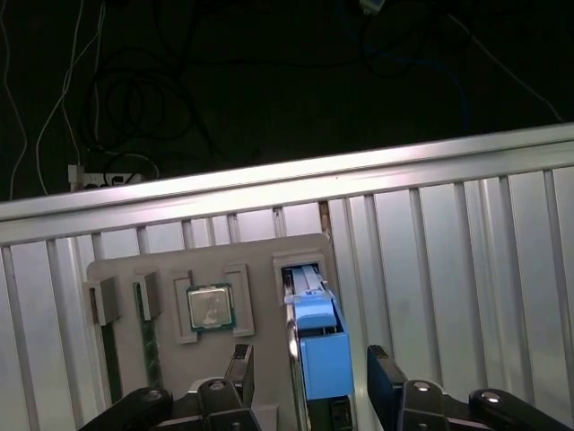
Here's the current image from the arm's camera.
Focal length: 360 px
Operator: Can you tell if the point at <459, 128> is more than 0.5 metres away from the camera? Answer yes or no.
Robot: yes
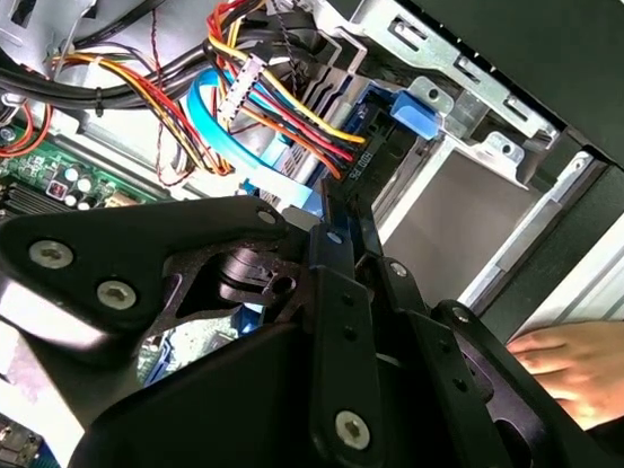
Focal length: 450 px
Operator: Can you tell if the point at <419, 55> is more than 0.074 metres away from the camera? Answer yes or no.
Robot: yes
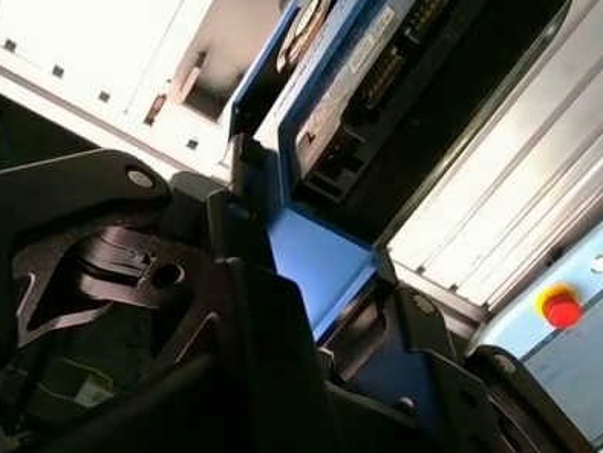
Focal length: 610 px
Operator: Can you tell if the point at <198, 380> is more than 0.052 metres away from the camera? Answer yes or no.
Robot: yes
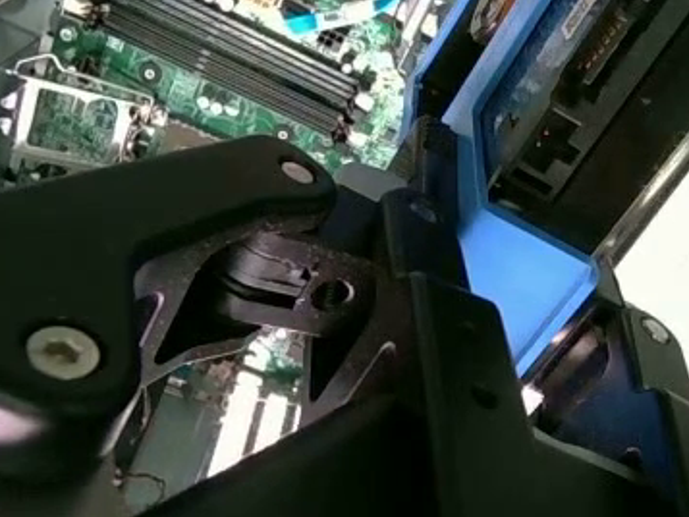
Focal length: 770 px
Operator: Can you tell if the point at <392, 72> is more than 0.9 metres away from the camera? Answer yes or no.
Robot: no
